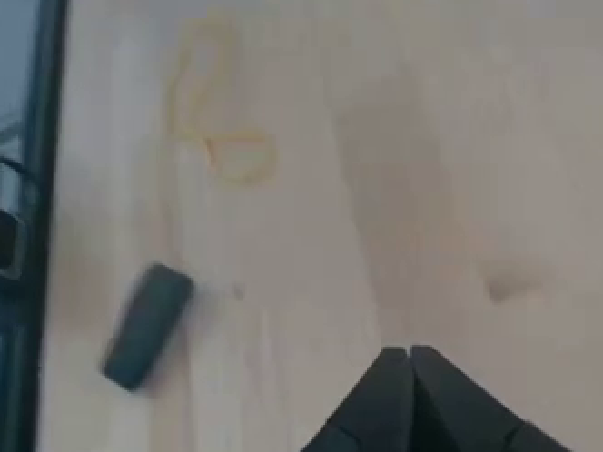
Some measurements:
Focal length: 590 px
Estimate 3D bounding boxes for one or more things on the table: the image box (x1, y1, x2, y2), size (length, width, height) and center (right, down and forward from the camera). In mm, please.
- dark gray eraser: [102, 263, 193, 390], [59, 20, 18], [-72, 50, 286] mm

